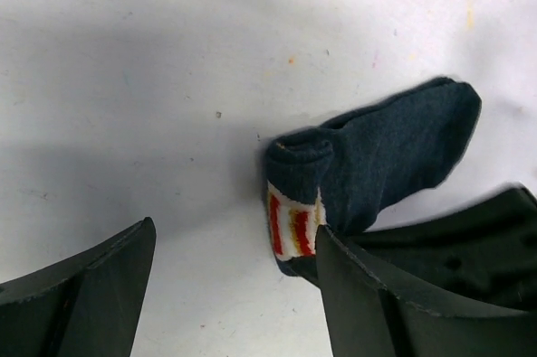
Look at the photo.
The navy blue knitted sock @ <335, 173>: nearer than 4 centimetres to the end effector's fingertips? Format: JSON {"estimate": false}
